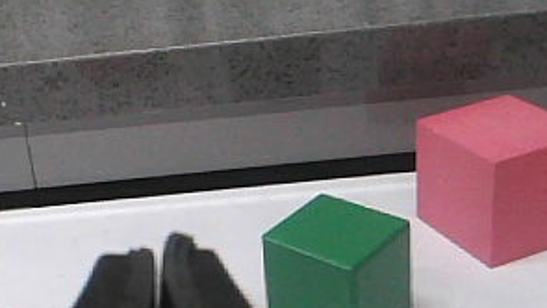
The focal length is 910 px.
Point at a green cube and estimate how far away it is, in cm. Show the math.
Location: (336, 256)
Edge pixels: (264, 254), (411, 300)
Apparent size = √((411 − 264)² + (300 − 254)²) = 154 px
Actual size ≈ 7.2 cm
Depth = focal length × actual size / apparent size = 910 × 7.2 / 154 = 42.5 cm
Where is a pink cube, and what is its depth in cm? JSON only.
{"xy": [501, 160], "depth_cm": 43.6}
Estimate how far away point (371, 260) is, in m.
0.392
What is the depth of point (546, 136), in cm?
45.1
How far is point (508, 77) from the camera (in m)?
0.531
